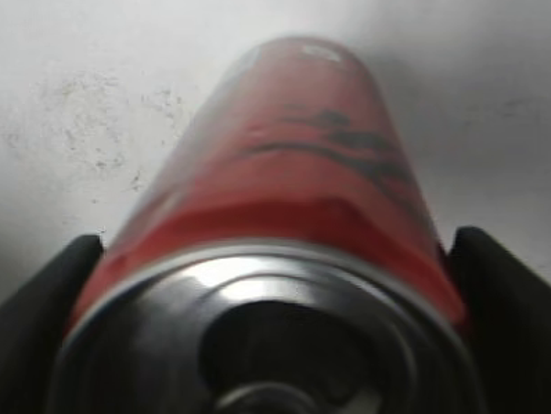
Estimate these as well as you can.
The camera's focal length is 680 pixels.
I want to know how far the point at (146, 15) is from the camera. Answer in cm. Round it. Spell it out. Twenty-one centimetres
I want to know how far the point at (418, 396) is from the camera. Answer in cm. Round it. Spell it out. Nine centimetres
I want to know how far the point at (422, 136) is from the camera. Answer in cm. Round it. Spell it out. Twenty-two centimetres
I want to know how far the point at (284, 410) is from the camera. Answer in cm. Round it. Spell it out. Nine centimetres
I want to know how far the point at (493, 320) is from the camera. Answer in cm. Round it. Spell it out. Ten centimetres
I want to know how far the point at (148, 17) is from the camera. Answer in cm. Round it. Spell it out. Twenty-one centimetres
